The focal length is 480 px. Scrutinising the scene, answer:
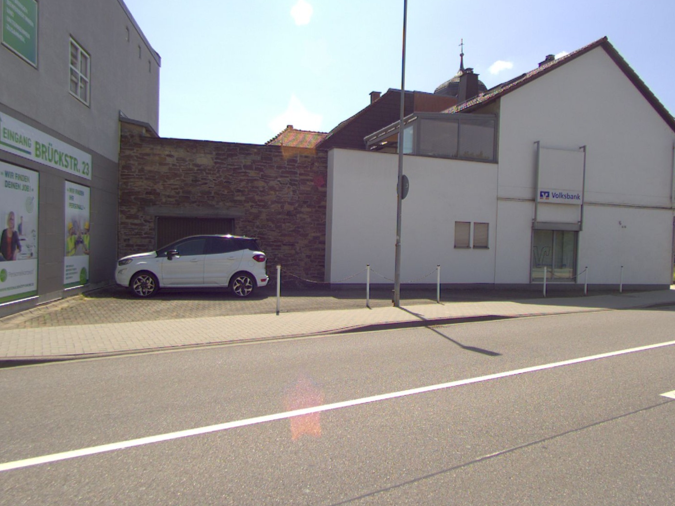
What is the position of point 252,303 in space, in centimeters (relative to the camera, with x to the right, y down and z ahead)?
(-200, 114, 1111)

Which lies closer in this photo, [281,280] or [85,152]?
[85,152]

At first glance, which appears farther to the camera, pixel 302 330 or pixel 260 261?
pixel 260 261

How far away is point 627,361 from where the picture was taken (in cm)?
679

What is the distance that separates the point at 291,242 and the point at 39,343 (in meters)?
9.84

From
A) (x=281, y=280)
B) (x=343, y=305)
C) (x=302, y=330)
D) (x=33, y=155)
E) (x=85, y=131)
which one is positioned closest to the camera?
(x=302, y=330)

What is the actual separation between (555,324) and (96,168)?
12.0m

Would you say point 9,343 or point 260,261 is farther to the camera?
point 260,261

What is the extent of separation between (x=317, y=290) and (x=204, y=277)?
3660mm

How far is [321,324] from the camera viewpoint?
8851 millimetres

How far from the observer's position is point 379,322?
914 centimetres

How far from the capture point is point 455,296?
47.4 ft

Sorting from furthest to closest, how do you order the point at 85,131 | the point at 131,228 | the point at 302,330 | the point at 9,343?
the point at 131,228 → the point at 85,131 → the point at 302,330 → the point at 9,343

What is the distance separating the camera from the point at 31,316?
27.5ft

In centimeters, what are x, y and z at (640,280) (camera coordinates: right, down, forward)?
(1268, 110, 2046)

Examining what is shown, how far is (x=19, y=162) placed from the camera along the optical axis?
8.80 meters

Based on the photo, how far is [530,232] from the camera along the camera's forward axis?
731 inches

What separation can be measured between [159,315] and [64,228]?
3788 millimetres

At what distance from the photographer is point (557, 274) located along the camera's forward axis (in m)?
19.4

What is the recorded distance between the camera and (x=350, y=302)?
39.0 feet

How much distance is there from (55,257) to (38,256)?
772 millimetres

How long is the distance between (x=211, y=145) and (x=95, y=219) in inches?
164

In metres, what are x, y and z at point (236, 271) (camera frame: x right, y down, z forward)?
(-2.73, 0.48, 12.62)
